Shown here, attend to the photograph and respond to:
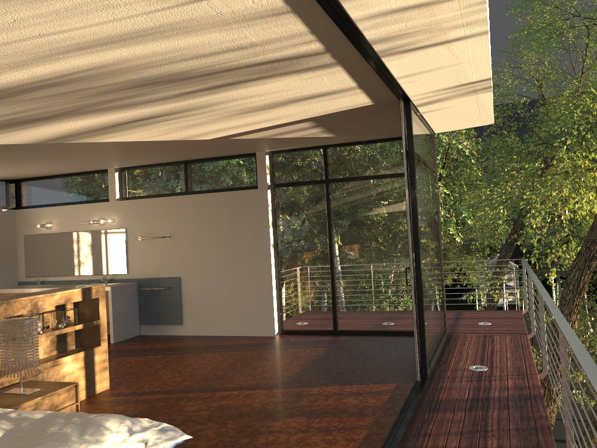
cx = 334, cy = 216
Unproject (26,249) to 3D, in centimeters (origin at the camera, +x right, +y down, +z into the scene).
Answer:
(-487, 53, 815)

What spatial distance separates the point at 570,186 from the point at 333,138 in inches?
132

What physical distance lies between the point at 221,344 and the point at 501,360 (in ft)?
11.2

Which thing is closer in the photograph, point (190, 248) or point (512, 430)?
point (512, 430)

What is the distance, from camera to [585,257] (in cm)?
853

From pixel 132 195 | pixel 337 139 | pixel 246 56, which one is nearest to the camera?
pixel 246 56

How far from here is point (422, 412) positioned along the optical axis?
374 cm

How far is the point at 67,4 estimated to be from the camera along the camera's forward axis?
2.12m

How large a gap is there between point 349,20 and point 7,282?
25.2 ft

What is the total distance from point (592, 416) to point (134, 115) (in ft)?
45.2

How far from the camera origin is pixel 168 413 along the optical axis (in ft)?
13.3

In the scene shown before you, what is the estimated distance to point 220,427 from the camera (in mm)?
3681

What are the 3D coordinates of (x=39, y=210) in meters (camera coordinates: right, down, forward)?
(-4.64, -0.09, 8.10)

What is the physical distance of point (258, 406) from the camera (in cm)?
408

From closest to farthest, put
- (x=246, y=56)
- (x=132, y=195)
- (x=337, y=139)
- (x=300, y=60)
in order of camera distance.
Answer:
(x=246, y=56) < (x=300, y=60) < (x=337, y=139) < (x=132, y=195)

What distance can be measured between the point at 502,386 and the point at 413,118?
2452 millimetres

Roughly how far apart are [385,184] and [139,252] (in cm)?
374

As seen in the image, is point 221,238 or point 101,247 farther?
point 101,247

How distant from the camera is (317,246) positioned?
680cm

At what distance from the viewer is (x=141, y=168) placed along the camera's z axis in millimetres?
7626

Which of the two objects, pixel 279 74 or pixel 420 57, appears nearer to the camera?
pixel 279 74

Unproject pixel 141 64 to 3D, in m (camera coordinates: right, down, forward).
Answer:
(-1.05, -0.83, 2.81)

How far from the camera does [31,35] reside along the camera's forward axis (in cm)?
230
